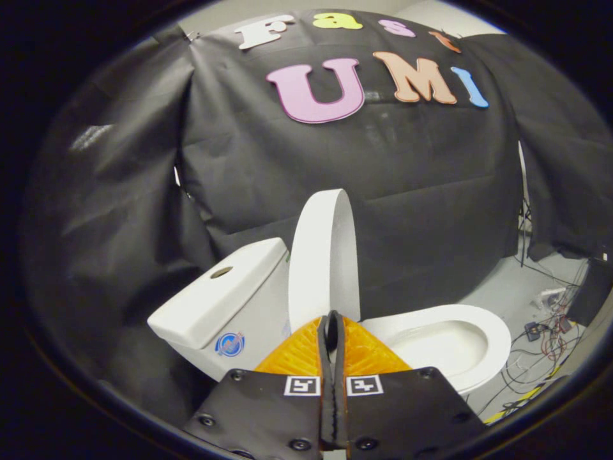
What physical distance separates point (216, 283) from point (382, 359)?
291mm

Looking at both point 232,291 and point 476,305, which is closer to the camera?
point 232,291

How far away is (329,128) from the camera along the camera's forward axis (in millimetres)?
589

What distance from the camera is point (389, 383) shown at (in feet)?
0.17

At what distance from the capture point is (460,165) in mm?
613

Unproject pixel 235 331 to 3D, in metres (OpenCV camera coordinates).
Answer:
(-0.103, 0.157, 0.247)

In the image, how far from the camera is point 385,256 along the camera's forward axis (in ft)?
2.34

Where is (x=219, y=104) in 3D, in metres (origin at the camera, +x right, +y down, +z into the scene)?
(-0.325, -0.503, 0.561)

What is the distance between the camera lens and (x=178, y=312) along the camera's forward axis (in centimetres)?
21.9

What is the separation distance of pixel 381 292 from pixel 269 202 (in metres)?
0.57

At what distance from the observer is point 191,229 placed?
554mm

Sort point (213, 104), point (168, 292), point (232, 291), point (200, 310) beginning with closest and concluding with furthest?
point (200, 310) → point (232, 291) → point (168, 292) → point (213, 104)

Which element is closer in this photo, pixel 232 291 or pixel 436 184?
pixel 232 291

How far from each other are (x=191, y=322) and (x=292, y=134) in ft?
2.04

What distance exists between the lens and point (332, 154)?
0.62 m

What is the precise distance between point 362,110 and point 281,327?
0.73 meters

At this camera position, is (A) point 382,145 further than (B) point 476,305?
No

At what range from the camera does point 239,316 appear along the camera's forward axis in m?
0.27

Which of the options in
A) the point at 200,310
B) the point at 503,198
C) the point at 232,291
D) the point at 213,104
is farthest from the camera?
the point at 503,198

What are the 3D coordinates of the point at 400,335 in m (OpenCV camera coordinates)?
(0.205, 0.278, 0.385)

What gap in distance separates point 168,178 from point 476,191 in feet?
3.60

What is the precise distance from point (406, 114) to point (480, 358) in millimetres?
840

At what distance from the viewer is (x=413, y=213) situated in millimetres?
666
